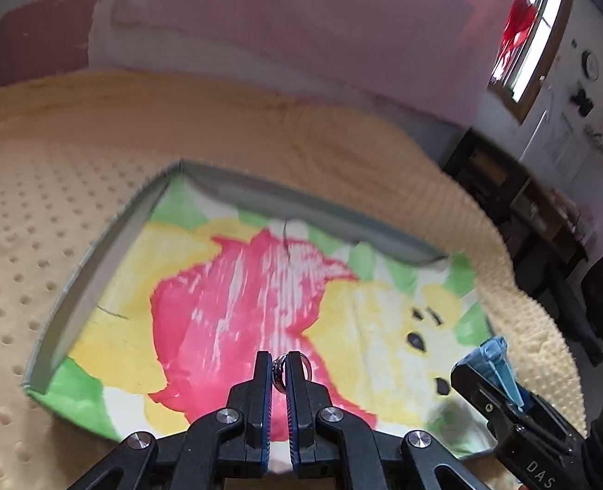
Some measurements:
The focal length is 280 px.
How far from the camera would you say point (x=239, y=201) is in centimeters?
Approximately 28.0cm

Depth ordering question: point (x=306, y=246) in front of point (x=426, y=388) relative to the camera? Return a boolean.
False

How far does the camera sit from point (x=360, y=268) in centimeters?
Approximately 27.8cm

What distance separates point (x=274, y=344) from the camera in centimeters?
Approximately 17.1cm

Farther one, point (x=192, y=316) or point (x=208, y=101)?
Point (x=208, y=101)

What's the spatial distance between point (x=306, y=246) and point (x=360, y=268) in centimeters?
Approximately 5.9cm

